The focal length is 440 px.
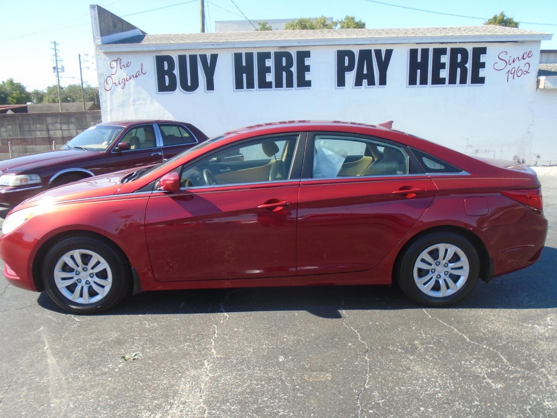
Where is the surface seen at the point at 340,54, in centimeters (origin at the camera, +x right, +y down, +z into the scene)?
(170, -421, 1206)

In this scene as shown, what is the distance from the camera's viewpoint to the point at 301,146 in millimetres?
3898

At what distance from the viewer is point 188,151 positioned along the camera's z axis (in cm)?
405

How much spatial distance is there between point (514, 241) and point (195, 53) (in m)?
10.3

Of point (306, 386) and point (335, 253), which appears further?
point (335, 253)

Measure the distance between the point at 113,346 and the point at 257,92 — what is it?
390 inches

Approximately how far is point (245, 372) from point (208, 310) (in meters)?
1.03

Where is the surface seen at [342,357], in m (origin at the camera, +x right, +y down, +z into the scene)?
(0.46, 1.07, 3.19)

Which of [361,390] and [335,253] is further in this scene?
[335,253]

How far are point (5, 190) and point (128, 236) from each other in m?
3.90

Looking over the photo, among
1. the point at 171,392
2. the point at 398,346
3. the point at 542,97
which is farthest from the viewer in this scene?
the point at 542,97

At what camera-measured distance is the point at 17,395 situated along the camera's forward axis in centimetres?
280

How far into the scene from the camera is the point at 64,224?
3695mm

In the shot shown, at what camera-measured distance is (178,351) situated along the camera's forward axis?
3.29 m

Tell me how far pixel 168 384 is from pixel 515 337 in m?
2.61

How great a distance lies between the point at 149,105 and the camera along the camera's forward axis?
1237cm

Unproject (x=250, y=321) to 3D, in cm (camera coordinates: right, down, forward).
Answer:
(-23, 95, 375)

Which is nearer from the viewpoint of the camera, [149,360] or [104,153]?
[149,360]

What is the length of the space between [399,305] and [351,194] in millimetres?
1145

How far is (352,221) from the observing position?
377 centimetres

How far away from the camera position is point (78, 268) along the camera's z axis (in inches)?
150

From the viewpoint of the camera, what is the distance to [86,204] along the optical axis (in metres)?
3.75

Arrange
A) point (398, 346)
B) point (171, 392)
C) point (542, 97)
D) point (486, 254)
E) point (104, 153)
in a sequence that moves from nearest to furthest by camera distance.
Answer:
point (171, 392) → point (398, 346) → point (486, 254) → point (104, 153) → point (542, 97)
